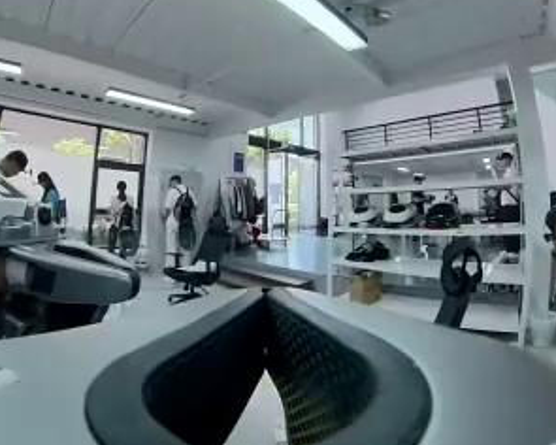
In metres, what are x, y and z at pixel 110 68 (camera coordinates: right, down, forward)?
(-1.808, -1.553, 2.445)

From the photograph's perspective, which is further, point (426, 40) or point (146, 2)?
point (426, 40)

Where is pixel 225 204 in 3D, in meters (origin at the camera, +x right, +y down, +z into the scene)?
(-1.070, -0.345, 5.773)

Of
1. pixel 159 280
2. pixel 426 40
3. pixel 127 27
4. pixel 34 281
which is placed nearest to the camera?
pixel 34 281

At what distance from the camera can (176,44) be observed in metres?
2.412

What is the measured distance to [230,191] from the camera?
5.781 m

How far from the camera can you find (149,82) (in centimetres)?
281.6

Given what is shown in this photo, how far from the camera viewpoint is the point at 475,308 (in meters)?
2.671

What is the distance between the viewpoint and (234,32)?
2268mm

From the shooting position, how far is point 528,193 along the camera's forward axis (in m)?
2.239

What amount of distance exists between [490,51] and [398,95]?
1.202m

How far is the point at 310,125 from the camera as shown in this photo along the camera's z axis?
6386 millimetres

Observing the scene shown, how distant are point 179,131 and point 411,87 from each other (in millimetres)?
4155

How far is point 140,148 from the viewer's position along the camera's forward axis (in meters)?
4.900

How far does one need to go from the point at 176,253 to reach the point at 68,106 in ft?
9.522

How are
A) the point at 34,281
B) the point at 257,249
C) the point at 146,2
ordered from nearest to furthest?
1. the point at 34,281
2. the point at 146,2
3. the point at 257,249

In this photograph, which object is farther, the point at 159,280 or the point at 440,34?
the point at 159,280

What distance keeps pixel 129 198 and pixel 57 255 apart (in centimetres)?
524.9

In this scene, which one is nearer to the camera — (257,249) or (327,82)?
(327,82)

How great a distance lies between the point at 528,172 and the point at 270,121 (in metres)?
3.606

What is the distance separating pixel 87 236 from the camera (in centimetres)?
442.1

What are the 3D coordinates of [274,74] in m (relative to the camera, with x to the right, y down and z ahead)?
(-0.037, -1.821, 3.210)

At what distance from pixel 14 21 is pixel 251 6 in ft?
7.634
